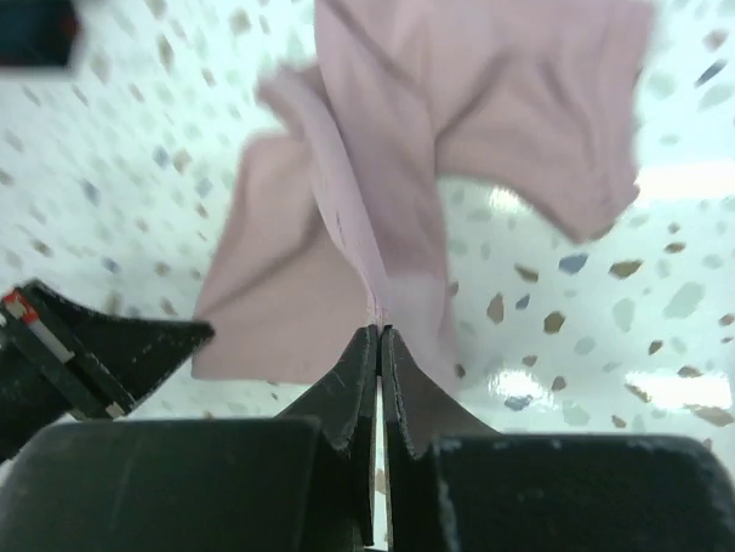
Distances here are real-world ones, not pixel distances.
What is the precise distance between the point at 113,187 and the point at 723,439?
52.3cm

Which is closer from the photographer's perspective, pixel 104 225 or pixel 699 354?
pixel 699 354

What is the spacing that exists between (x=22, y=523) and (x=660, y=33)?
37.5cm

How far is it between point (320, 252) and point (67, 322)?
17.1 centimetres

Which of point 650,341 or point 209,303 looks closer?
point 650,341

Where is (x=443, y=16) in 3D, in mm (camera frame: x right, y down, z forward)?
(51, -175, 320)

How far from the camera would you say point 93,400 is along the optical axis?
29.0cm

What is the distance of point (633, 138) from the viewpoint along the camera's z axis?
0.986 feet

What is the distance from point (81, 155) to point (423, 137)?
1.121ft

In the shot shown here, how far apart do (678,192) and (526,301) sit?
11.6cm

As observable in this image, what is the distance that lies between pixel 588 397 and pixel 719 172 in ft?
0.535

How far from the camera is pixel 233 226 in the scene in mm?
382

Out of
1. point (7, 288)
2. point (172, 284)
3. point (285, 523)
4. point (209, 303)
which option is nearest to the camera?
point (285, 523)

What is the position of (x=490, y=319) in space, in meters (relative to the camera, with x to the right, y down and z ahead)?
(0.087, 0.031, 0.335)

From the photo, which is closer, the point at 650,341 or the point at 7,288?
the point at 650,341

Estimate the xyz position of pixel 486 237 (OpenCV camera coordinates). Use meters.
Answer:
(0.084, -0.027, 0.334)

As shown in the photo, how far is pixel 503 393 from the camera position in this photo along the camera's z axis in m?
0.333

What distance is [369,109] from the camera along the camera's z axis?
1.059ft

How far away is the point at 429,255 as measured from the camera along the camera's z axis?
1.091 ft

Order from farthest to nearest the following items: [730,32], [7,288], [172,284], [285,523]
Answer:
[7,288], [172,284], [730,32], [285,523]

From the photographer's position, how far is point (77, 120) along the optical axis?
46.6cm

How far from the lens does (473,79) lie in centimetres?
31.5

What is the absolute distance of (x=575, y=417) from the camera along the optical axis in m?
0.316
